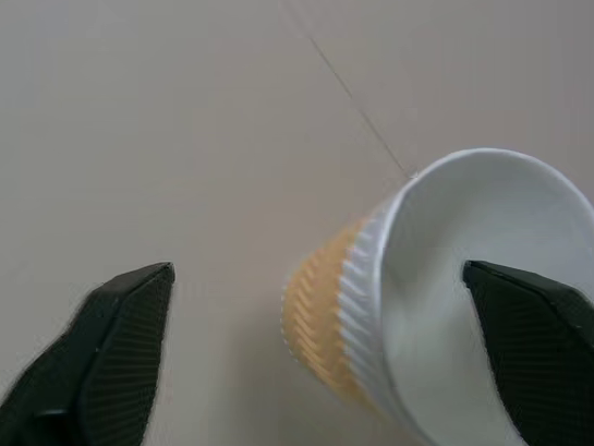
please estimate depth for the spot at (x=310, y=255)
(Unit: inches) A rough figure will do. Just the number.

7

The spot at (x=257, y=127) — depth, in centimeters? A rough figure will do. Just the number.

19

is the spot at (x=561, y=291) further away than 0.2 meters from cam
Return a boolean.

False

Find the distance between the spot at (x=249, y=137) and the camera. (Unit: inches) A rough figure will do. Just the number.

7

